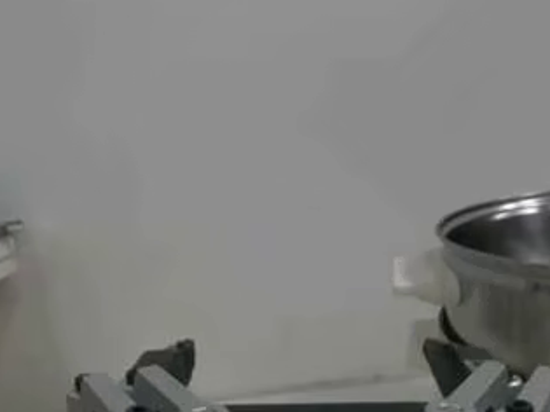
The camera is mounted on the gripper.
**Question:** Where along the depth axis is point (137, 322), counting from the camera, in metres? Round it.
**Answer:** ~0.69 m

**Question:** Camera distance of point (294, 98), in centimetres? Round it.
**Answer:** ~66 cm

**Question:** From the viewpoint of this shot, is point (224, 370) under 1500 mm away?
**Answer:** yep

